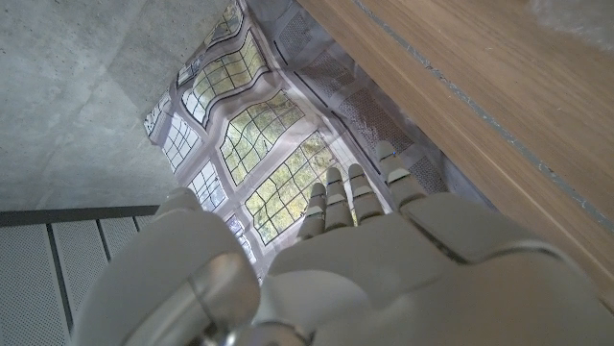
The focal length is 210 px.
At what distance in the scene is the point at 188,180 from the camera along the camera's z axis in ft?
2.951

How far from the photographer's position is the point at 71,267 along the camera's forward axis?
42.41 inches

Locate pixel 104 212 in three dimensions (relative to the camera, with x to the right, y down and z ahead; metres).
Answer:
(-1.253, 0.199, 1.350)

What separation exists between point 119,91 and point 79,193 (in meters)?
0.670

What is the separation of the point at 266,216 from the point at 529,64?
2.051ft

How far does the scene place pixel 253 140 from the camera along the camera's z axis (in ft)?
2.298

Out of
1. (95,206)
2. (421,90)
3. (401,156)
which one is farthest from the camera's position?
(95,206)

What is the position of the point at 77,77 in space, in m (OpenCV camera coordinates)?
(-0.853, -0.351, 0.809)

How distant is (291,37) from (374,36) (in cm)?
42.5

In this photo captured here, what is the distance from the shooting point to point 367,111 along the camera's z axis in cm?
59.3

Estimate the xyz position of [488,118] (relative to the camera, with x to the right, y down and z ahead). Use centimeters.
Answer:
(25.9, -7.6, 29.7)

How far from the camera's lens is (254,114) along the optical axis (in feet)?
2.277

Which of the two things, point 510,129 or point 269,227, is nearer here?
point 510,129

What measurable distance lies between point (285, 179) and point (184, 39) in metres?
0.764

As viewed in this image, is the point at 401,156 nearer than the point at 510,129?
No

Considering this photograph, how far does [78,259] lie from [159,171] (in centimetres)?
57.2

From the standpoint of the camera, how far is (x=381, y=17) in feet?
1.178

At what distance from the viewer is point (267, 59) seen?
76.2cm

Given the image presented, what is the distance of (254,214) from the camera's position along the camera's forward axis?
720mm

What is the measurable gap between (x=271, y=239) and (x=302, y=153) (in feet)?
0.885

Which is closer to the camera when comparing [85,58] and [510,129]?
[510,129]

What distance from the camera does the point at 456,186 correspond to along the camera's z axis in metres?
0.526

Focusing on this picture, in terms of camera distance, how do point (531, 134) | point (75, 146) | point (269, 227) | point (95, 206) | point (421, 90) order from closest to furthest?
point (531, 134), point (421, 90), point (269, 227), point (75, 146), point (95, 206)
